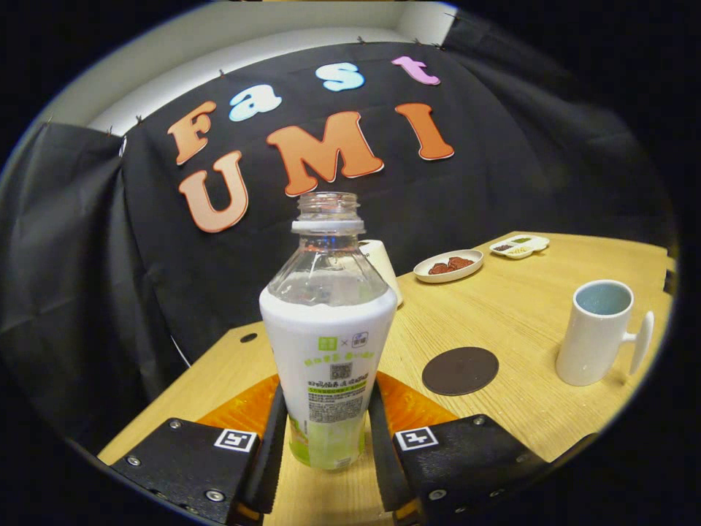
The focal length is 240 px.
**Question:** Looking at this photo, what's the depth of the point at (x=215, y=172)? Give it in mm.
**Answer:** 704 millimeters

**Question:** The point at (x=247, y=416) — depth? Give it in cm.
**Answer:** 8.1 centimeters

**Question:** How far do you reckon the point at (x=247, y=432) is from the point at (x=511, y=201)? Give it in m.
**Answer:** 1.058 meters

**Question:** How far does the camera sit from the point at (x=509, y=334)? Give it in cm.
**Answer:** 24.3 centimeters

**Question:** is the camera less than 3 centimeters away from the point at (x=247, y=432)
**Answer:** no

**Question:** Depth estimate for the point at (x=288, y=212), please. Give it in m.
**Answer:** 0.733 meters

